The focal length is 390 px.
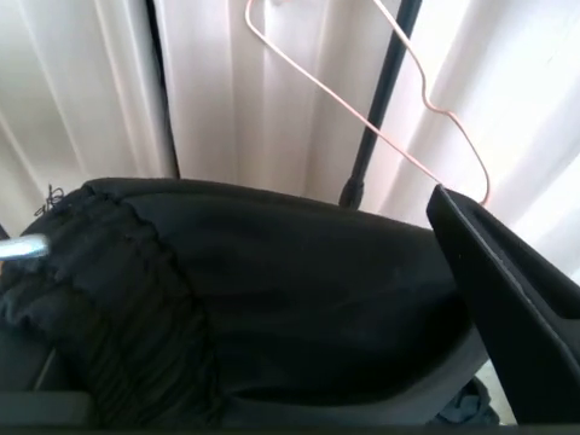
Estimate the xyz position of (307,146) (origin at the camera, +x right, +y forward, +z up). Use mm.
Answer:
(34, 807, 145)

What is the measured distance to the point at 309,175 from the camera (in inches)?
34.35

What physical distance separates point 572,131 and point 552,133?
2.6 cm

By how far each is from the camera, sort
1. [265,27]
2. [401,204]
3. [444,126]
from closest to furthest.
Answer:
[265,27] < [444,126] < [401,204]

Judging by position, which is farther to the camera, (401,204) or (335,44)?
(401,204)

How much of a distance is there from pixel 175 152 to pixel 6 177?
560mm

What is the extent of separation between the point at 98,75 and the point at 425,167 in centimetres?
66.3

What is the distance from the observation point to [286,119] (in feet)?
2.404

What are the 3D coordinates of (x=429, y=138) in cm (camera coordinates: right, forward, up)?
(26.7, 76.9, 15.2)

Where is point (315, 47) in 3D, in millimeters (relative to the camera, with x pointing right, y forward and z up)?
(41, 629, 273)

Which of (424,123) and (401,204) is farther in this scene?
(401,204)

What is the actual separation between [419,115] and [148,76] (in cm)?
50.6

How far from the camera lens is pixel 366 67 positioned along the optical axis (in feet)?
2.040

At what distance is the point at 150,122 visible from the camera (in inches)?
29.49

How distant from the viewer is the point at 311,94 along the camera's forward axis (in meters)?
0.702

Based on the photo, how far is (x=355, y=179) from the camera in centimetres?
56.5

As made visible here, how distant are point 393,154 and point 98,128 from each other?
2.052 feet

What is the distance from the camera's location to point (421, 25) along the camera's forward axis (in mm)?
595

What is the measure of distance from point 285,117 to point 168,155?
0.273 m

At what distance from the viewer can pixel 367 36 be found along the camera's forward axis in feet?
1.929

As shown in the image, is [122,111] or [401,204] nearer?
[122,111]

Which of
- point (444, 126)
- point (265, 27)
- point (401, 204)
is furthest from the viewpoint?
point (401, 204)

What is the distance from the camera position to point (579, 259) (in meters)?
0.919
